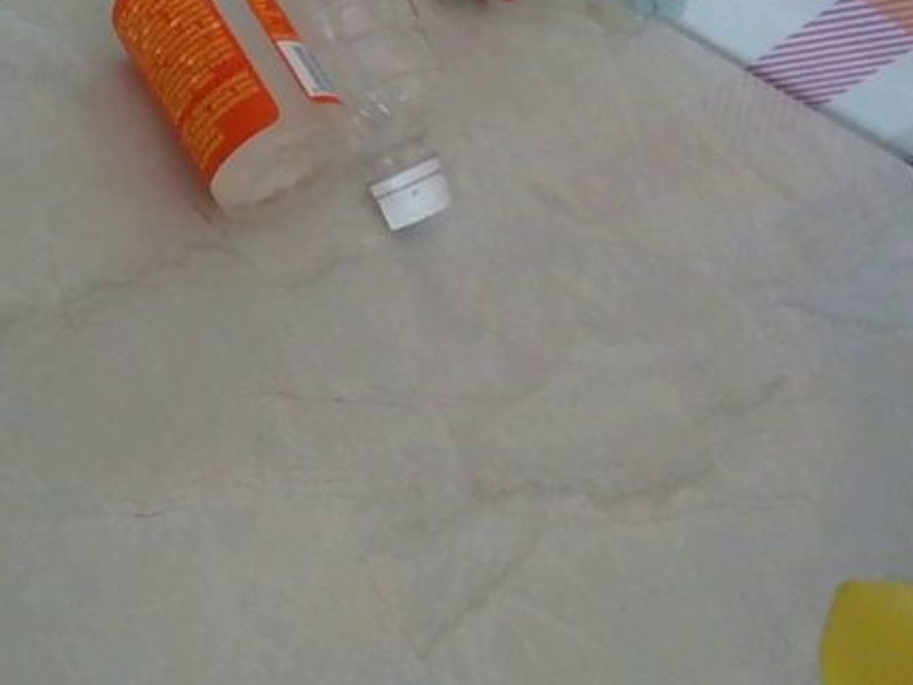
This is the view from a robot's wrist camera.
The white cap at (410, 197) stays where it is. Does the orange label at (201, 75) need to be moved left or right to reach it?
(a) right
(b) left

a

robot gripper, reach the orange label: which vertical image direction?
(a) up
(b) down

a

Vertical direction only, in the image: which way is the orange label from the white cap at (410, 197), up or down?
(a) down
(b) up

b

